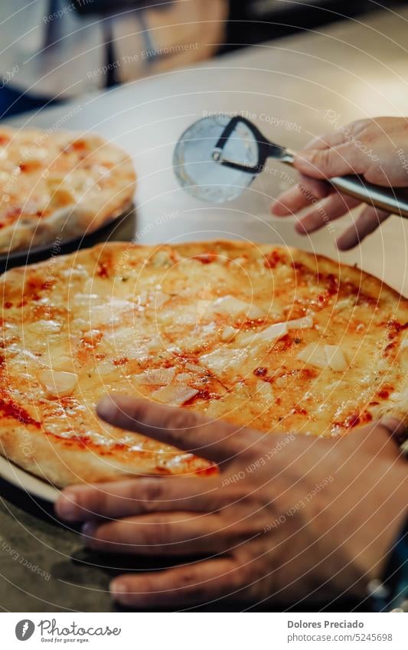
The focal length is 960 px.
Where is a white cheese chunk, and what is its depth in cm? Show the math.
Position in the image: (235, 308)
Endpoints: (210, 304), (262, 312)
Span in the image = sqrt((262 - 210)^2 + (312 - 304)^2) = 53 px
Physical span: about 3.5 cm
Depth = focal length * physical span / span in the image = 960 * 3.5 / 53 = 63.4 cm
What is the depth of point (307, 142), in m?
0.68
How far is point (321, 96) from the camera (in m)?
0.73
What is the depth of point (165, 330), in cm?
62.2
